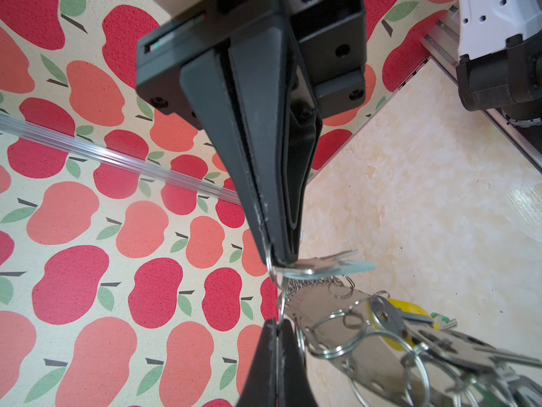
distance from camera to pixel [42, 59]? 557 mm or so.
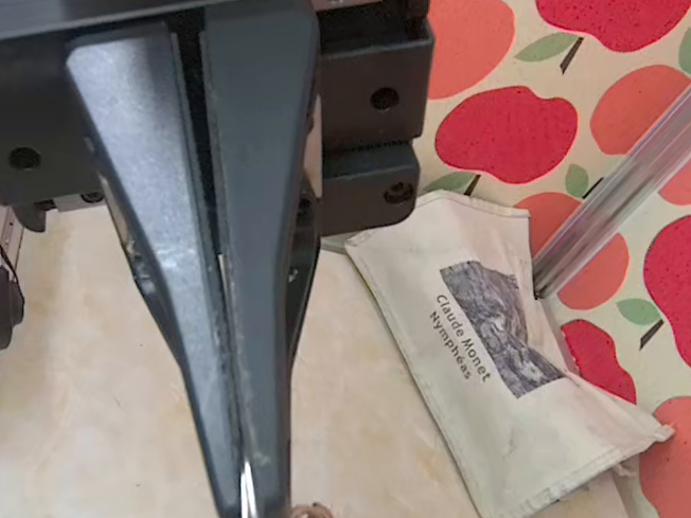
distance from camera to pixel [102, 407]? 629 mm or so.
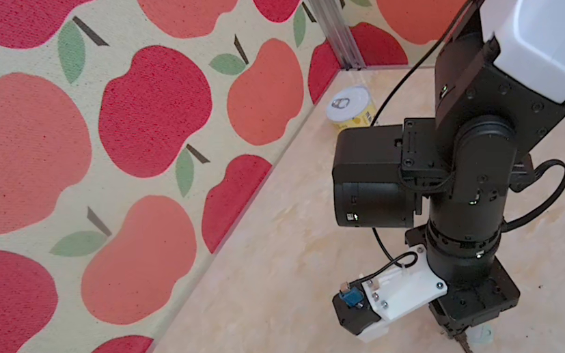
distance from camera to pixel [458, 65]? 276 mm or so.
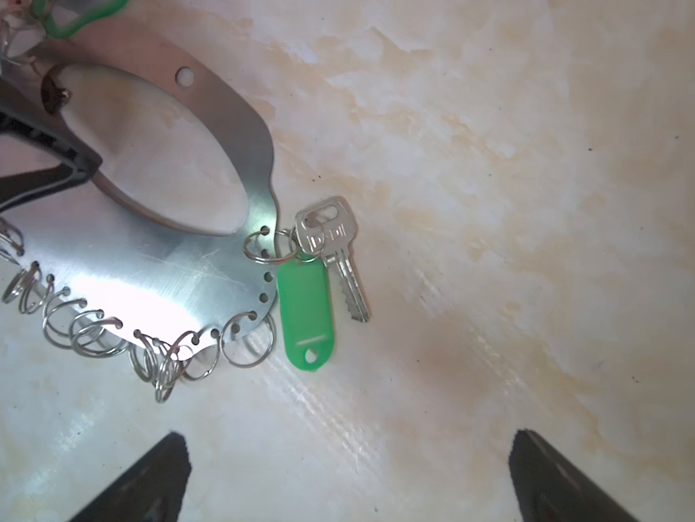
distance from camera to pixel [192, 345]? 163 mm or so.
